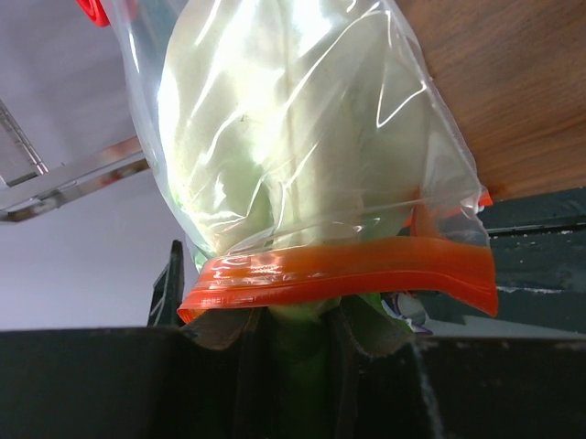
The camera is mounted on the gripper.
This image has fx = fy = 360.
Of point [129, 150] and the red-orange zipper at pixel [348, 270], the one farther from the camera is point [129, 150].
Measured from the camera, point [81, 131] is 67 cm away.
Of point [316, 309] and point [124, 96], the camera is closer to point [316, 309].
The photo places point [217, 165] at a depth of 11 cm.
The depth of point [242, 207] is 11 cm.
The distance between the lens and point [315, 108] is 10 cm.
distance from point [124, 96] to point [316, 309] is roughly 75 cm
Going straight from point [81, 131] to the red-orange zipper at pixel [348, 270] covers 74 cm.
